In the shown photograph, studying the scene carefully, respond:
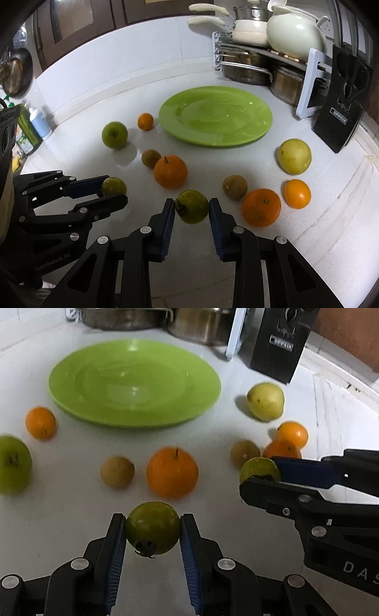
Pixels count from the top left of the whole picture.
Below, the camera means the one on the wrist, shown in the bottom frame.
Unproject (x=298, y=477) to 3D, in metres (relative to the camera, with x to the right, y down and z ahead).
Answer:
(0.079, 0.011, 0.157)

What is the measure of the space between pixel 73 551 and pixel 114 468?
0.071m

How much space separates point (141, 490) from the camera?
19.0cm

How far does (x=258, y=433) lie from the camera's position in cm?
27.3

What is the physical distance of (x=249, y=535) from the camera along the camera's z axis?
183mm

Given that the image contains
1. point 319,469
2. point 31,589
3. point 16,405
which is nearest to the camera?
point 31,589

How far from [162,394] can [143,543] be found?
0.213 meters

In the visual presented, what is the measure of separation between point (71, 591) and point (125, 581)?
0.091m

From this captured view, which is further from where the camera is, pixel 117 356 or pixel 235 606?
pixel 117 356

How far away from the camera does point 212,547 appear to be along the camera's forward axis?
0.096 metres

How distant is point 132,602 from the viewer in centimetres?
13.1

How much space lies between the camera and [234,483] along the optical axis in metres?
0.215

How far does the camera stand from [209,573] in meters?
0.078

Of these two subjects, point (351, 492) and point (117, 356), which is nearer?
point (351, 492)

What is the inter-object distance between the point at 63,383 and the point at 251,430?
0.236 metres

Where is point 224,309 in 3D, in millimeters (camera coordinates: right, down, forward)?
(76, -282, 371)

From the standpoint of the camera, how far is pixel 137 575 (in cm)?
14.5

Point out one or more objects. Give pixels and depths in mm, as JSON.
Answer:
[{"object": "green plate", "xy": [78, 400], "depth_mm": 228}]
